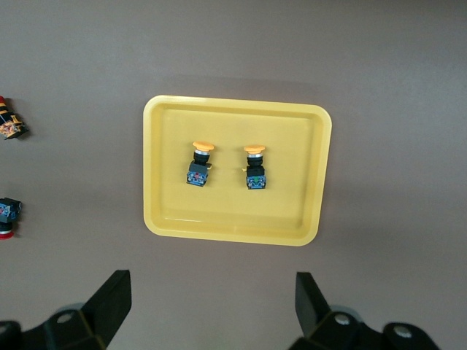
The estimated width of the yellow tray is 33.2 centimetres.
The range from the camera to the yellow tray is 56.2 centimetres.
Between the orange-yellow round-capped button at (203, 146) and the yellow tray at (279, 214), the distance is 20.3 centimetres.
